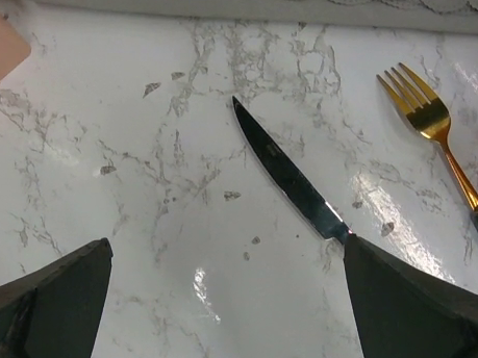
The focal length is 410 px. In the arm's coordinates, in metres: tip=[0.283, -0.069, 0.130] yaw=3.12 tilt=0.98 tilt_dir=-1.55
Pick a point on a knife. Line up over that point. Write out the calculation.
Knife: at (292, 179)
Spot straight below the gripper: (240, 243)
Gap right in the image ≈ 0.034 m
Gap up in the image ≈ 0.041 m
Image right, in the arm's axes = (cos(yaw), sin(yaw)) = (cos(3.12), sin(3.12)) = (-1.000, 0.022)
Image up, in the arm's axes = (-sin(yaw), cos(yaw)) = (-0.022, -1.000)
Move = gap right × image right + gap up × image up = 0.034 × (-1.000, 0.022) + 0.041 × (-0.022, -1.000) = (-0.035, -0.040) m
Target = tip + move = (0.283, -0.069) + (-0.035, -0.040) = (0.248, -0.109) m
Distance to move = √((-0.035)² + (-0.040)²) = 0.053 m
Lined up before the move (within 0.02 m)? 0.053 ≥ 0.02, so no
